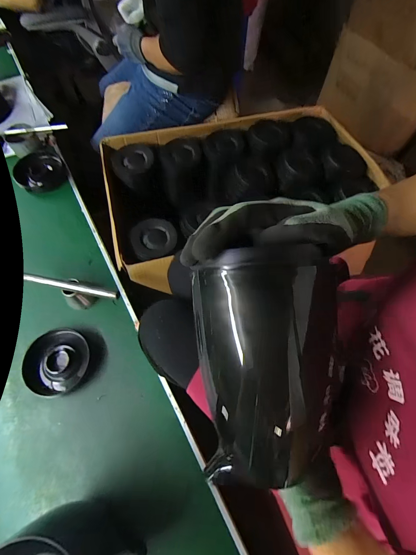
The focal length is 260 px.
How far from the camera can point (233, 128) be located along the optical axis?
785mm

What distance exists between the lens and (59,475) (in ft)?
1.440

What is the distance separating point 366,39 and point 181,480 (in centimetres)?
185.5

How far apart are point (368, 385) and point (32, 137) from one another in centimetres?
91.5

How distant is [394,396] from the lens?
0.237 m

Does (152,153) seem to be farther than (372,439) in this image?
Yes

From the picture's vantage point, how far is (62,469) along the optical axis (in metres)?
0.443

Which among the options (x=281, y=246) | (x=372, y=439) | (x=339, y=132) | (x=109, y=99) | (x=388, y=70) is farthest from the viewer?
(x=388, y=70)

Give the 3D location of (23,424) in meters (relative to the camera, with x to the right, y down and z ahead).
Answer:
(-0.332, 0.265, 0.477)

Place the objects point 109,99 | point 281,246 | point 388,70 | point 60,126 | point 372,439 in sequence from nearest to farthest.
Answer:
point 281,246 < point 372,439 < point 60,126 < point 109,99 < point 388,70

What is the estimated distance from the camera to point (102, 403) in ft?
1.605

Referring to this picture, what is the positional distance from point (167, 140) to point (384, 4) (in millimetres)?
1254

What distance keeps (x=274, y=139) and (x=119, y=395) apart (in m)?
0.783

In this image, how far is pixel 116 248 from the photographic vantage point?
2.012 feet

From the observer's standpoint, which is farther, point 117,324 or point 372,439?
point 117,324

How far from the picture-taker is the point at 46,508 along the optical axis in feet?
1.390

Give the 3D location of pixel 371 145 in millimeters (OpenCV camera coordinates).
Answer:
(937, -756, 1514)

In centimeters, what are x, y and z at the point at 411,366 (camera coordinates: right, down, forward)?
(16.0, 7.0, 20.9)

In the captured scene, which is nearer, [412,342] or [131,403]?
[412,342]

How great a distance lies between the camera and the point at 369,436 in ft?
0.865

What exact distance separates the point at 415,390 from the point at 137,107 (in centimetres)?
95.5

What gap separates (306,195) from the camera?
777 mm

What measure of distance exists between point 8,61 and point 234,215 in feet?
3.871
